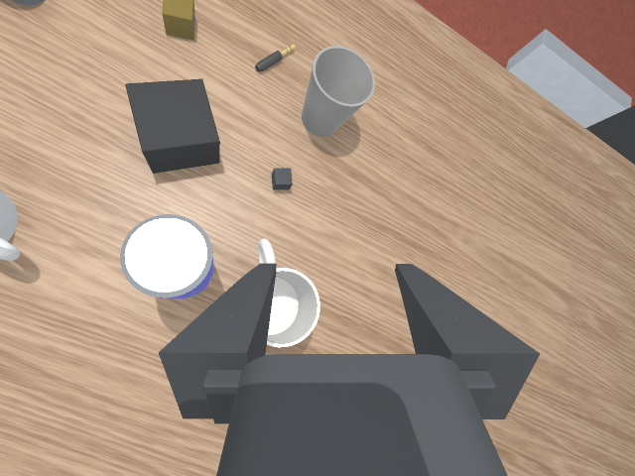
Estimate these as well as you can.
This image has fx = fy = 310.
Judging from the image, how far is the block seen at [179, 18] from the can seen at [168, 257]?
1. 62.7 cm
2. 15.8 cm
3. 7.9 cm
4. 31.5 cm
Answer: 4
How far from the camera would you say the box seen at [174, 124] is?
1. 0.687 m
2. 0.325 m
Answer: 2
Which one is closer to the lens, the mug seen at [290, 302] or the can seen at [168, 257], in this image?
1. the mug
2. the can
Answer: 2
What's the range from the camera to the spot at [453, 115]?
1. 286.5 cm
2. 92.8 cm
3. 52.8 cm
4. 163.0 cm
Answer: 3
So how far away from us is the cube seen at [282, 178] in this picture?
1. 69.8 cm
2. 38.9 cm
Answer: 2
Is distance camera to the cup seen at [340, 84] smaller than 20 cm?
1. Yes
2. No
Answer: 2
